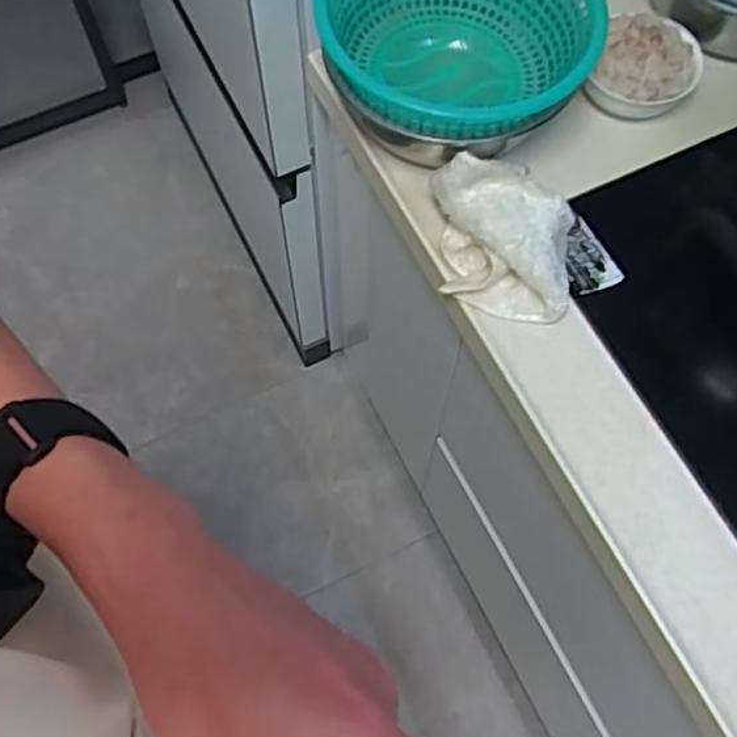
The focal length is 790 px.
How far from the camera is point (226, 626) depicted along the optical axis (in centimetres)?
26.6

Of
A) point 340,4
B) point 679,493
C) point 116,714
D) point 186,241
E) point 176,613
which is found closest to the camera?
point 176,613

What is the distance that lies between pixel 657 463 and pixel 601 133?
35.7 centimetres

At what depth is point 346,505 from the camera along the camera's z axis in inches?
59.46

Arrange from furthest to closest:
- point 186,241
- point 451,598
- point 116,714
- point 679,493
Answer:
point 186,241
point 451,598
point 679,493
point 116,714

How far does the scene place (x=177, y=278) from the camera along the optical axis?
5.606 feet

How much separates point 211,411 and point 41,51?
103.9 centimetres

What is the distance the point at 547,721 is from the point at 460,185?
1.041 m

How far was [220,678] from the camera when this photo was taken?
256mm

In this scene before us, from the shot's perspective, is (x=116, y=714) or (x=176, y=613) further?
(x=116, y=714)

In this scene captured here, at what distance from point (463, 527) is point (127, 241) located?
963 millimetres

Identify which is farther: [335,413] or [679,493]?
[335,413]

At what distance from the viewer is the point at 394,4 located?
2.640 ft

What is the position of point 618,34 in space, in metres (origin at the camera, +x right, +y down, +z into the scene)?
(0.252, -0.338, 0.802)

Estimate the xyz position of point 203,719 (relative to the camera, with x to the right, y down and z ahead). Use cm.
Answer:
(-5.3, 11.3, 25.4)

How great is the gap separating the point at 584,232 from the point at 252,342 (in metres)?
0.966

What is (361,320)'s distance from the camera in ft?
5.061

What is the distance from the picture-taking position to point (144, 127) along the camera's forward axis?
1.828m

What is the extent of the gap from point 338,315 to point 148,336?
0.424 meters

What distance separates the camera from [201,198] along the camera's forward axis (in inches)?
70.08

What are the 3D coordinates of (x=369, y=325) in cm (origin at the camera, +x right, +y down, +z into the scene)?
(0.1, -8.4, 154.6)

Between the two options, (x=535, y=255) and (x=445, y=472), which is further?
(x=445, y=472)

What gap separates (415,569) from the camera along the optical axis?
147.0 cm
